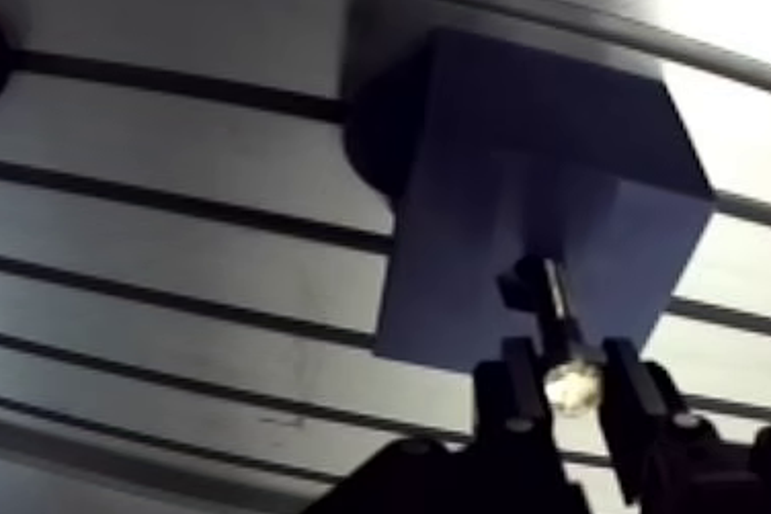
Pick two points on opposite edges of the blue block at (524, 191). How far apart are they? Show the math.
Actual span ≈ 8.1 cm
Opposite edges: (392, 211), (700, 165)
Span in pixels = √((700 - 392)² + (211 - 165)²) = 311 px
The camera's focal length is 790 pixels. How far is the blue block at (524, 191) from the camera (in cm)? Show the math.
Distance = focal length · actual span / span in pixels = 790 · 8.1 / 311 = 20.6 cm
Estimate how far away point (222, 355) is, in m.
0.33
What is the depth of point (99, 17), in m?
0.23
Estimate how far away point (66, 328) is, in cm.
32.8
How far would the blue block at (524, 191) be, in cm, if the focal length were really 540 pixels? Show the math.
Distance = focal length · actual span / span in pixels = 540 · 8.1 / 311 = 14.1 cm
